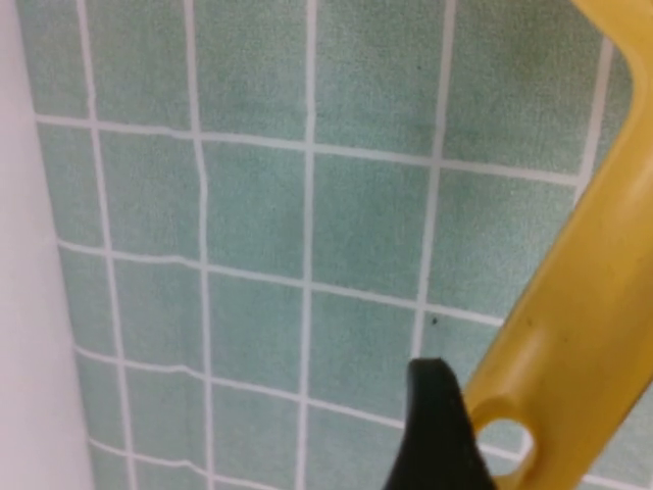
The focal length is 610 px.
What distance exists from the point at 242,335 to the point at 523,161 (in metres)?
0.135

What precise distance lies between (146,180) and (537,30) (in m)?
0.157

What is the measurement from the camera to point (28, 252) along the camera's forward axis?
0.973 feet

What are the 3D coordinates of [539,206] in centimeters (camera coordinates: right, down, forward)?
(7.0, -1.5, 20.1)

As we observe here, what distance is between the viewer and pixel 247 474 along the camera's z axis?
0.958ft

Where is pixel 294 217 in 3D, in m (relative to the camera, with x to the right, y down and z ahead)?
(-0.011, -0.013, 0.233)

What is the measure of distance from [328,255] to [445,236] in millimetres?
46

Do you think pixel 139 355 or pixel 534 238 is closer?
pixel 534 238

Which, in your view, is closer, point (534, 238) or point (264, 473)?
point (534, 238)

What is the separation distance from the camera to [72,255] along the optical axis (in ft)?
0.935

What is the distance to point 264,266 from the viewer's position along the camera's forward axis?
0.809ft

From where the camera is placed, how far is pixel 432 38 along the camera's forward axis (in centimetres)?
19.5

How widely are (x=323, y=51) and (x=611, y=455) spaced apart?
0.175 m

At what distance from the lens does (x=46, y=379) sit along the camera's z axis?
12.62 inches

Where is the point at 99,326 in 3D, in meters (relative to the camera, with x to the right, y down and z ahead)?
(-0.105, 0.034, 0.293)

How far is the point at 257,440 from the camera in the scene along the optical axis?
282 millimetres

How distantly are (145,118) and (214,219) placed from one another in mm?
48

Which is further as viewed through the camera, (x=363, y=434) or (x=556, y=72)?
(x=363, y=434)

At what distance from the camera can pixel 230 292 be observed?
10.16 inches

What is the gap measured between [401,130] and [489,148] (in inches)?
1.16

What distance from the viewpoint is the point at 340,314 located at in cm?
24.1
